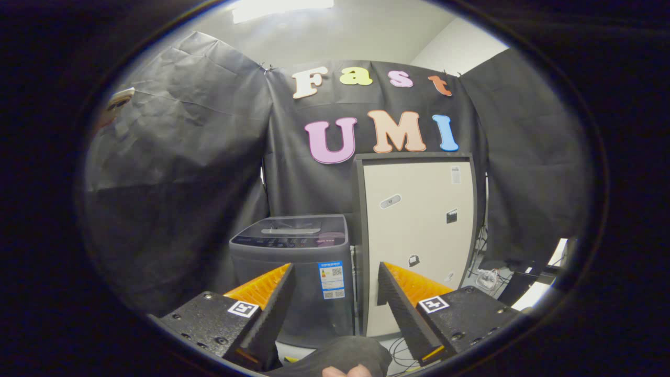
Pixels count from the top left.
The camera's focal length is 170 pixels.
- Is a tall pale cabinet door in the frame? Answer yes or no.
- yes
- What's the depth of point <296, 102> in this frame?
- I'd say 91.0 cm.
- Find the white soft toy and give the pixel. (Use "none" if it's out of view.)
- none
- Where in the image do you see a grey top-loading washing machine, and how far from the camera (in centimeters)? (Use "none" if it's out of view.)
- <300, 272>, 40.6 cm
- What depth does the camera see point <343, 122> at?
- It's roughly 89.6 cm from the lens.
